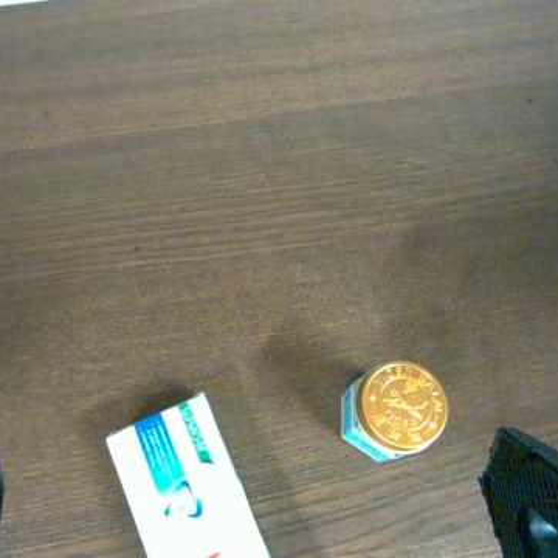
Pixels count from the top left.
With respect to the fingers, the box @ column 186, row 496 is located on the left.
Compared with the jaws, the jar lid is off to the right.
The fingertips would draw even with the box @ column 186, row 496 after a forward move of 0.092 meters.
